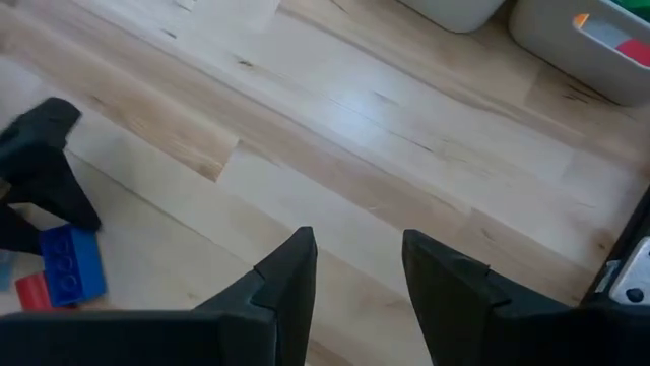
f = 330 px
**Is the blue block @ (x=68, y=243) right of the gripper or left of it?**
left

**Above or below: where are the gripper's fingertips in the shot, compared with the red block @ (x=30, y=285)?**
above

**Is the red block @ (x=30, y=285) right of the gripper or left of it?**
left

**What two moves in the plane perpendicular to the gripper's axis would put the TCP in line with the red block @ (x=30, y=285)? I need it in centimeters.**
left by 25.8; down by 11.7

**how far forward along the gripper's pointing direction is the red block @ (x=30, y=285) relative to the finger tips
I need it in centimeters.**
12.8

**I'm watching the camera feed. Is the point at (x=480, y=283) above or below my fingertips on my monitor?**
below

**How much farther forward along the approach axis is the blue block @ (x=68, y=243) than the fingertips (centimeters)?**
14.3

